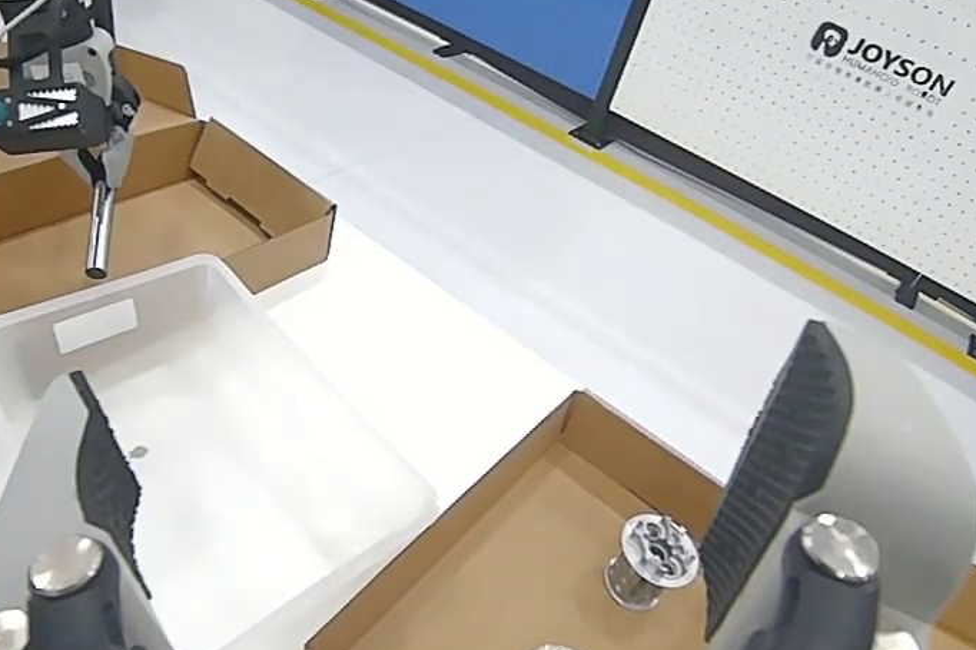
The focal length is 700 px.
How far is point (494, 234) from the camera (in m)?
1.813
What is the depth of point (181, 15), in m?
2.441
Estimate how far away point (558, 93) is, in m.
2.306
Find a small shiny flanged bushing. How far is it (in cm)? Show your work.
Pixel: (656, 556)
Edge pixels: (606, 586), (688, 533)
Size in the image = sqrt((688 - 606)**2 + (586 - 533)**2) = 98 px
Physical size ~ 7.2 cm
Distance = focal length * physical size / size in the image = 700 * 7.2 / 98 = 51.4 cm
